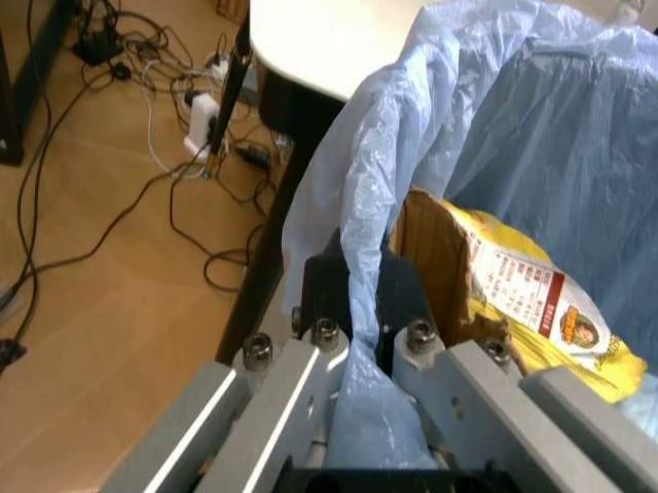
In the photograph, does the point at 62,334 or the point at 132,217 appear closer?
the point at 62,334

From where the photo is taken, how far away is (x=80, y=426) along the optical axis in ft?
2.388

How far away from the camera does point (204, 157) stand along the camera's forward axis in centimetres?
125.3

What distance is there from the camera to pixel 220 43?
5.763ft

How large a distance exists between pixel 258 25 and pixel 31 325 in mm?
873

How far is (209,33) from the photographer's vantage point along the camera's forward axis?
5.760 ft

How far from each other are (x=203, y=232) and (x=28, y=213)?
1.494 feet

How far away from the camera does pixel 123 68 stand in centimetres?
131.9

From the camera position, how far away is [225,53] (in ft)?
5.469

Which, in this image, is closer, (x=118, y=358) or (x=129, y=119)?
(x=118, y=358)

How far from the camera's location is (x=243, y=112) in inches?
60.53

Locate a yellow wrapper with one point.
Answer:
(540,308)

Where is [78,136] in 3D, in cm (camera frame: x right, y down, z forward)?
(-83.0, -28.2, 109.3)

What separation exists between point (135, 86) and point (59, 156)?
40.4 cm

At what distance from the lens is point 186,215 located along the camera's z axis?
1122 mm

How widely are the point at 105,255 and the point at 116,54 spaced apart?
0.775 meters

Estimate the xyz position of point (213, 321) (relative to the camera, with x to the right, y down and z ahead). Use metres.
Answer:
(-0.339, 0.160, 0.975)

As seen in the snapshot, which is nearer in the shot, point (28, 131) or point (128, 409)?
point (128, 409)
